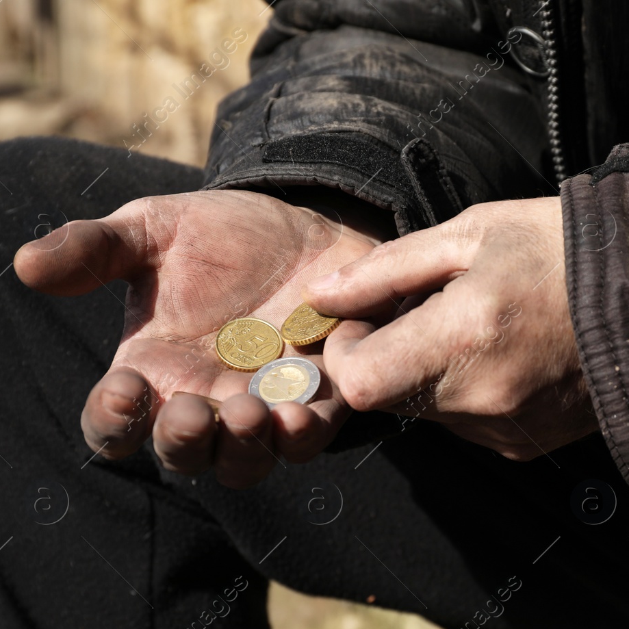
Edge to edge, the gold coin @ 248,344 spans 0.025 meters.
Measured along its longest side, the bimetallic two euro coin @ 286,381 is about 0.025 meters.
The segment joining the gold coin @ 248,344 and the bimetallic two euro coin @ 286,381 has a length of 0.034 meters.
From the lens, the bimetallic two euro coin @ 286,381 is about 0.439 meters away.
